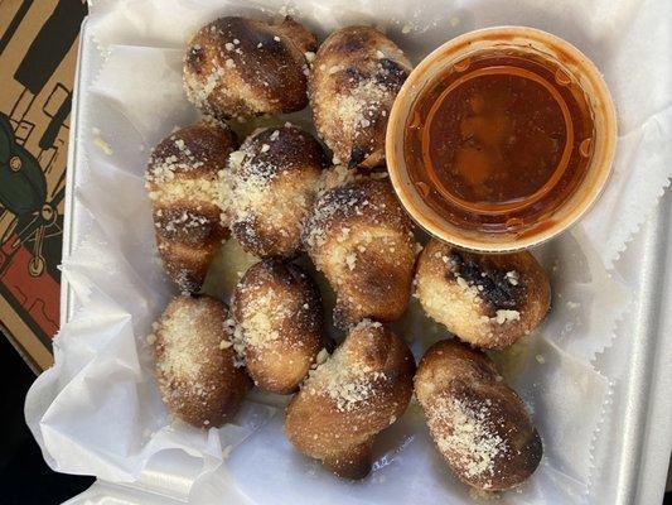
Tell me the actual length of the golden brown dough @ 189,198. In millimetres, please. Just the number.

59

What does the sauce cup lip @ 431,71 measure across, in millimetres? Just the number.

73

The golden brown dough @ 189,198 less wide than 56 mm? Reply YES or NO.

YES

